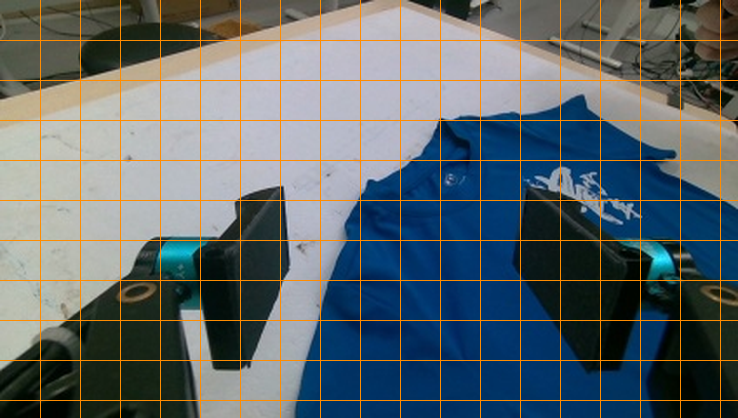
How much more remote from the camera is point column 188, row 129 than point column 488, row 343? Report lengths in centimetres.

10.9 cm.

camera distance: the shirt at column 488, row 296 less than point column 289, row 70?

Yes.

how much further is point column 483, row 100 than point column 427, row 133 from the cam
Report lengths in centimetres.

6.5 cm.

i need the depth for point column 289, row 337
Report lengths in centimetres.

20.3 cm.

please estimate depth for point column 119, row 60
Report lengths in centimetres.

83.8 cm.

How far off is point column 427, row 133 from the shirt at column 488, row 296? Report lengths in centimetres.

18.4 cm.

